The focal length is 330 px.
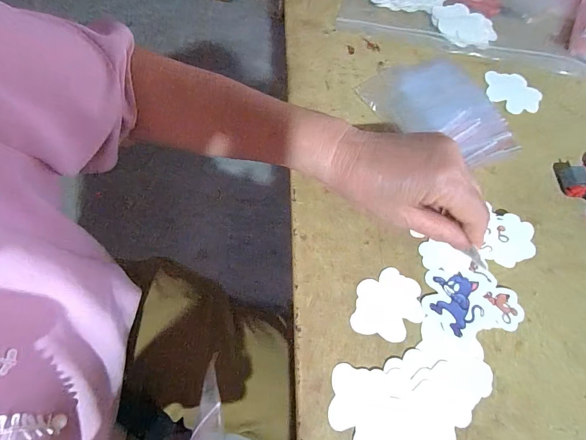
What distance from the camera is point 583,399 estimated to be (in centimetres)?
24.9

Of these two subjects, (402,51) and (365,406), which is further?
(402,51)

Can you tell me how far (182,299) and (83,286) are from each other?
0.426 feet

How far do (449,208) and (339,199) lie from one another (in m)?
0.105

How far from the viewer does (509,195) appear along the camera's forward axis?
318 mm

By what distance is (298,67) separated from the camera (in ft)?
1.245

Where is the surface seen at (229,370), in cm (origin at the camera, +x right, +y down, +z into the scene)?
(-6.6, 15.7, 34.8)

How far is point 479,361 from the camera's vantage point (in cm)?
26.0

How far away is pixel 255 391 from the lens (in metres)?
0.336

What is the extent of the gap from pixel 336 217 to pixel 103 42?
0.803 feet

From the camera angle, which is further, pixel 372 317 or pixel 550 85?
pixel 550 85

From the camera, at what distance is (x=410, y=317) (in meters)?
0.273

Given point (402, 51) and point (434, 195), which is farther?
point (402, 51)

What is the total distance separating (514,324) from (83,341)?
34.4 centimetres

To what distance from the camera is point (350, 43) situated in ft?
1.305

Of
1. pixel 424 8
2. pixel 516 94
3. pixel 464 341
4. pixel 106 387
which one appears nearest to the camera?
pixel 464 341

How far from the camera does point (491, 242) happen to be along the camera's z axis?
0.956 ft

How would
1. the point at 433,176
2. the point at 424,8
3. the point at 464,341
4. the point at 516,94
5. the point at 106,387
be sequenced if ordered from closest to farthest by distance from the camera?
the point at 433,176
the point at 464,341
the point at 106,387
the point at 516,94
the point at 424,8

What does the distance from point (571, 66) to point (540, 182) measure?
16.3 centimetres

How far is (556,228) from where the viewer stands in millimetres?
308

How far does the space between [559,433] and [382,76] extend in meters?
0.352

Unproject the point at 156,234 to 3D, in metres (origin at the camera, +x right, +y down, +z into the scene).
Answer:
(-0.186, 0.019, 0.457)

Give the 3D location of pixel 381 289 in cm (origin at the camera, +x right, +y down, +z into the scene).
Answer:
(7.4, 5.8, 28.2)
